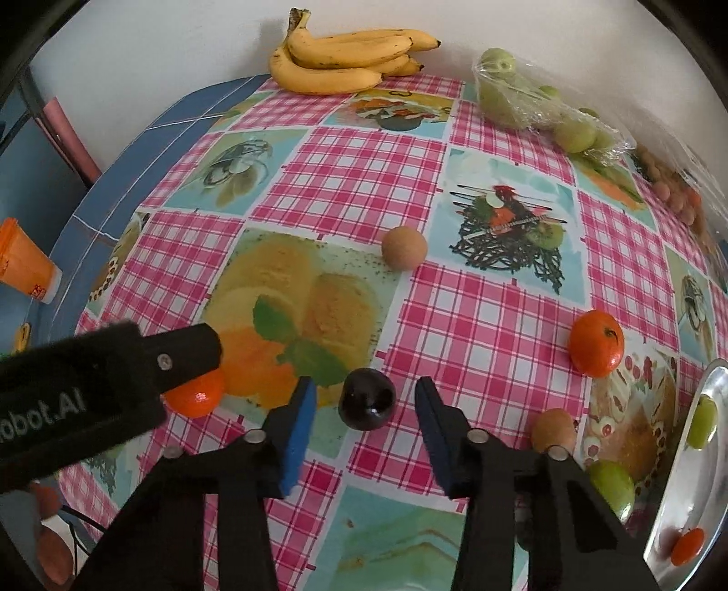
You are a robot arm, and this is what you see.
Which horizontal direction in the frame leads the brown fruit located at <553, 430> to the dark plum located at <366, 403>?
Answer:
left
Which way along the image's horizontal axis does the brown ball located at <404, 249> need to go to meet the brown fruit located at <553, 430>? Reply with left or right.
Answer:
right
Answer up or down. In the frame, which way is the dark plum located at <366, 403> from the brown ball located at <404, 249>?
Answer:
down
